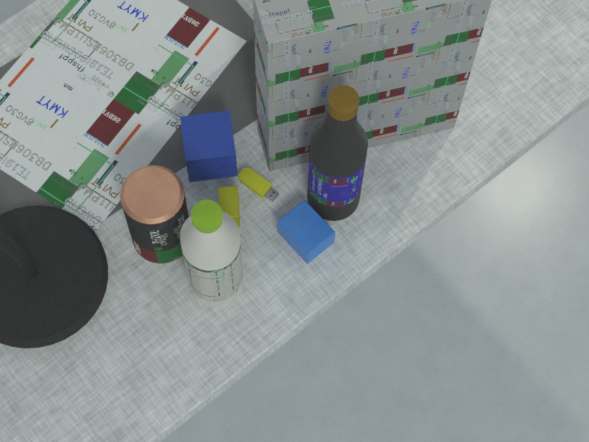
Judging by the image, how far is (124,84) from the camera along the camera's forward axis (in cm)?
142.1

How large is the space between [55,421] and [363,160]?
0.422 metres

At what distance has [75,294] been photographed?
130.1 cm

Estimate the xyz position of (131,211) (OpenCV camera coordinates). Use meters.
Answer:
(-0.166, -0.010, 1.227)

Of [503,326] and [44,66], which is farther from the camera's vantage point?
[503,326]

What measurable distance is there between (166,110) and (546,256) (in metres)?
0.854

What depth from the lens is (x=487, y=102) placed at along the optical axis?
142.0cm

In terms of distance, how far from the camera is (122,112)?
140.7 cm

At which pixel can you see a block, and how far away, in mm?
(305,231), 1319 mm

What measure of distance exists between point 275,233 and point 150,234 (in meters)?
0.162

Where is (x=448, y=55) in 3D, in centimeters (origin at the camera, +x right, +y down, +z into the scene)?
(15.8, -17.0, 123.8)

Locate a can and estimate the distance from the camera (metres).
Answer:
(154, 212), 1.227 metres

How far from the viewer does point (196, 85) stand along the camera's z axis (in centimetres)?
142.2

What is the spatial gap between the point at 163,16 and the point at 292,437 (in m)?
0.745

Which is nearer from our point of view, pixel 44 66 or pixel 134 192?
pixel 134 192

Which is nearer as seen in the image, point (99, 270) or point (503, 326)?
point (99, 270)

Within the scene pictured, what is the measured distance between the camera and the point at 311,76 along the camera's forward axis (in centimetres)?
120.3

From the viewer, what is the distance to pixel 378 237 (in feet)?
4.433

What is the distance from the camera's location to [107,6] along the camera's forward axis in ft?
4.797
